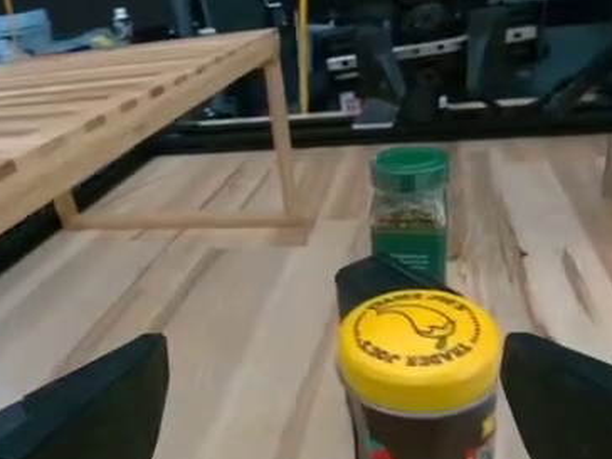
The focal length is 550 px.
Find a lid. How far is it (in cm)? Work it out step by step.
Position in the image: (409, 168)
Opposite edges: (372, 169), (448, 169)
Size in pixels = 448 - 372 = 76 px
True size ~ 4.0 cm
Distance = focal length * true size / size in pixels = 550 * 4.0 / 76 = 28.9 cm
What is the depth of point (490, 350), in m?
0.153
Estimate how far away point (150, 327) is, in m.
0.398
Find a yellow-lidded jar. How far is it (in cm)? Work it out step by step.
Position in the image: (421, 340)
Opposite edges: (355, 427), (493, 427)
Size in pixels = 493 - 355 = 138 px
True size ~ 4.0 cm
Distance = focal length * true size / size in pixels = 550 * 4.0 / 138 = 15.9 cm
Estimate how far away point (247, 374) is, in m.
0.334
